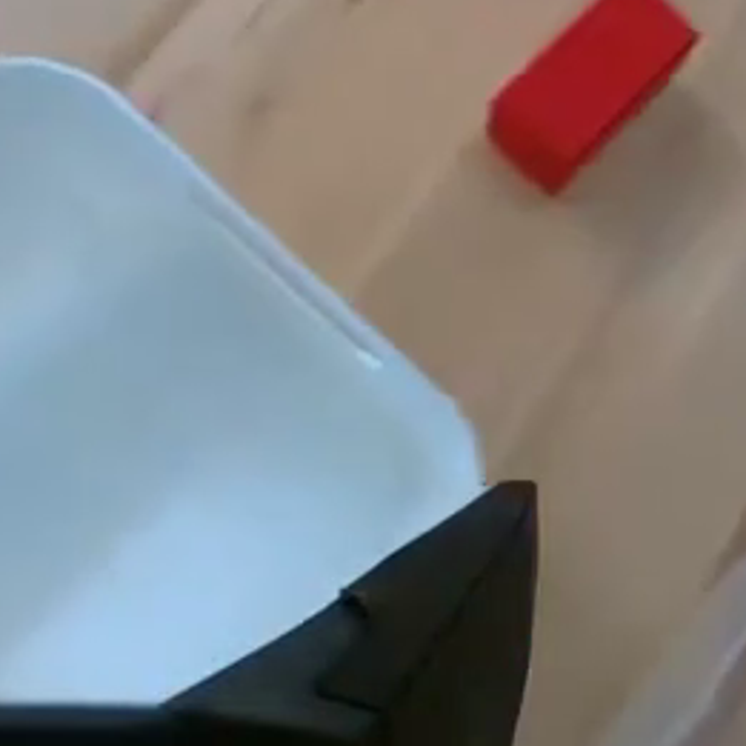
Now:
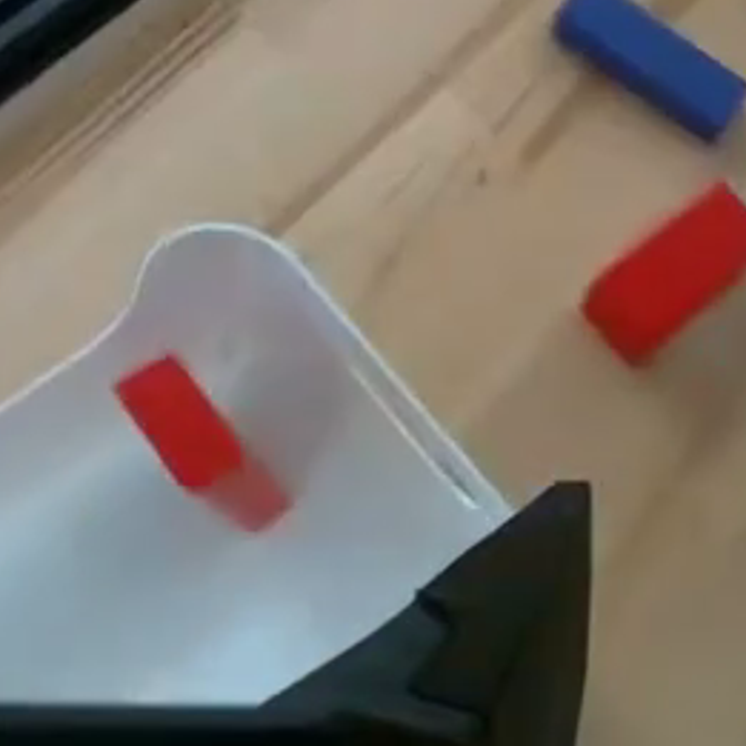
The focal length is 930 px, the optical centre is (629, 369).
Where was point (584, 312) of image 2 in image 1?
[490, 139]
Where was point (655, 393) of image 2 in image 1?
[579, 220]
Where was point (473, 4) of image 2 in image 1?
out of view
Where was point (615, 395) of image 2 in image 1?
[536, 229]
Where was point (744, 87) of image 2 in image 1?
out of view
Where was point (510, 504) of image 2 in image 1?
[431, 360]
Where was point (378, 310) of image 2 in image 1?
[254, 158]
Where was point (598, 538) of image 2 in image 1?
[533, 387]
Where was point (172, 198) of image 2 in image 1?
out of view
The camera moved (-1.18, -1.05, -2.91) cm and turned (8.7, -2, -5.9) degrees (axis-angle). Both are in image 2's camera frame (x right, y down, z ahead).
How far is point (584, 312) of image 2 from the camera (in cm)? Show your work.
Same point in image 1: (490, 139)
Lens distortion: small
Without the rotation = (490, 139) rotated by (-8.7, 2, 5.9) degrees = (543, 274)
Shift in x = 543 − 584 = -41 px
Pixels from centre = 543 − 629 = -86 px
Depth = (focal length × move right − pixels from centre × move ahead) / shift = (930 × (-1.18) − (-86) × (-2.91)) / (-41) = (-1097.4 − 250.26) / (-41) = -1347.66 / (-41) = 32.9 cm
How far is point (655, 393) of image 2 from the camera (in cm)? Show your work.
Same point in image 1: (579, 220)
Lens distortion: small
Without the rotation = (579, 220) rotated by (-8.7, 2, 5.9) degrees = (620, 360)
Shift in x = 620 − 655 = -35 px
Pixels from centre = 620 − 629 = -9 px
Depth = (focal length × move right − pixels from centre × move ahead) / shift = (930 × (-1.18) − (-9) × (-2.91)) / (-35) = (-1097.4 − 26.19) / (-35) = -1123.59 / (-35) = 32.1 cm
